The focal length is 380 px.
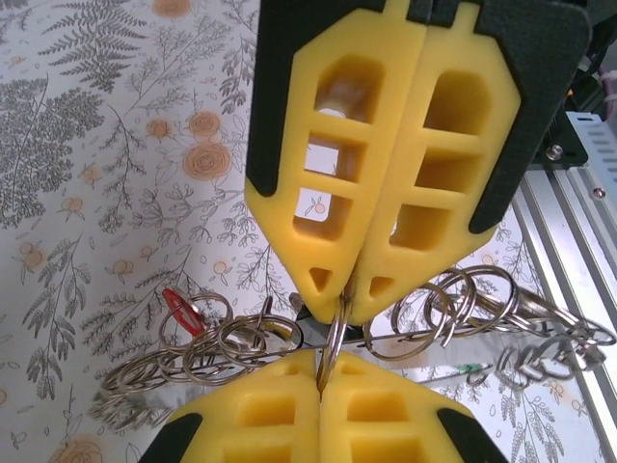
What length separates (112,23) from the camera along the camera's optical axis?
384mm

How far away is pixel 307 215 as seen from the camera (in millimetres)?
295

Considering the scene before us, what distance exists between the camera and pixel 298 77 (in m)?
0.06

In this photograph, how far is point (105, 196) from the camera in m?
0.29

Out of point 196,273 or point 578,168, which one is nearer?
point 196,273

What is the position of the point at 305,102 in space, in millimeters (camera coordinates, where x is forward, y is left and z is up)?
(63, 1, 22)

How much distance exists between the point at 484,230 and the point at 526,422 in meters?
0.23

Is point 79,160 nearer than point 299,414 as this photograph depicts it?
No

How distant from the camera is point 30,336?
0.24 meters

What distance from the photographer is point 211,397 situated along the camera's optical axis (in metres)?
0.07

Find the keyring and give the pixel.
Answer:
[333, 333]

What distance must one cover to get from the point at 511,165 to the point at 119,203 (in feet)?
0.94

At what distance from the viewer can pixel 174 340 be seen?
24.4cm

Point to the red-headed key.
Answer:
(178, 308)

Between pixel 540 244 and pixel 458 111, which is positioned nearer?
pixel 458 111

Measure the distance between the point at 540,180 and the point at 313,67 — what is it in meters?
0.34

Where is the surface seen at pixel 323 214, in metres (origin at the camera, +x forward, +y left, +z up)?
(0.296, -0.009, 0.014)

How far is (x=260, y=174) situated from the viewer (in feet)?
0.23
